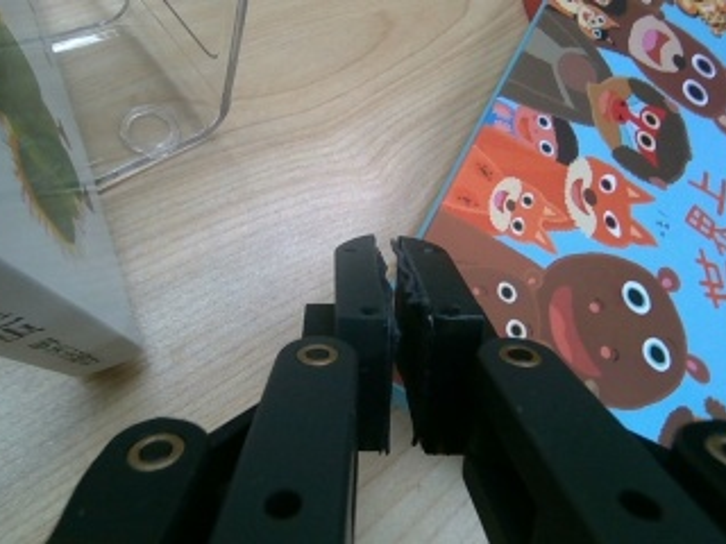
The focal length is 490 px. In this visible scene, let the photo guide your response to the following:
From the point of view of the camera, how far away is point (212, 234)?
0.418 ft

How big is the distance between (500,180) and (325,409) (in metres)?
0.099

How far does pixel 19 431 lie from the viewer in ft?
0.321

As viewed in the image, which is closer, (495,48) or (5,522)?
(5,522)

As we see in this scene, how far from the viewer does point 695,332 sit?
143 millimetres

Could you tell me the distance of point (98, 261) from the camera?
0.090 m

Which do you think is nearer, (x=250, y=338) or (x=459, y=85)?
(x=250, y=338)

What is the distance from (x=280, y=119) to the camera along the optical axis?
148 mm

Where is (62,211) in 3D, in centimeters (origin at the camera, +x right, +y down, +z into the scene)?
(-5.0, -1.0, 7.9)

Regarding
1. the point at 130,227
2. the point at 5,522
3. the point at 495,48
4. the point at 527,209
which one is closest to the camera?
the point at 5,522

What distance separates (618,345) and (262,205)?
10.2 centimetres

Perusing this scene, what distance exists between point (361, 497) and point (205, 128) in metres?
0.105

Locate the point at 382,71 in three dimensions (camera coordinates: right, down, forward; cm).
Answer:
(0.6, -6.9, 16.9)

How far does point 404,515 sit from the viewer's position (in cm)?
11.8

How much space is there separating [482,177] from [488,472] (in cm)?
8.3

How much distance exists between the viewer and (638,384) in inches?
4.87

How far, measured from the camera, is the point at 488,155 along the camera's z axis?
0.467ft

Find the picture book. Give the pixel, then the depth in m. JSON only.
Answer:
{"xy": [654, 205], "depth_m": 0.158}
